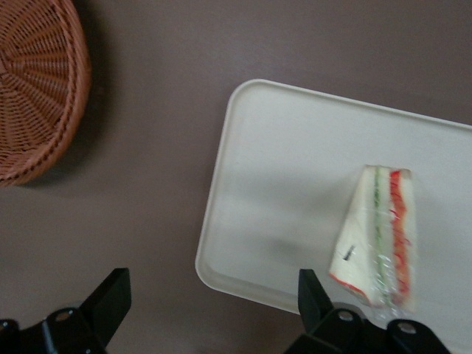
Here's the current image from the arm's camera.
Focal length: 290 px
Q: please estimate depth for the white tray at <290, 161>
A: 33.1cm
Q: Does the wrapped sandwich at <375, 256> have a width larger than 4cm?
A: yes
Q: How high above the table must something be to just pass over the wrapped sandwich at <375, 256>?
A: 10.5cm
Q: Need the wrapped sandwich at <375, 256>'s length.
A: 14.5cm
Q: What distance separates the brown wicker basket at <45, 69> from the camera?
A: 34.4cm
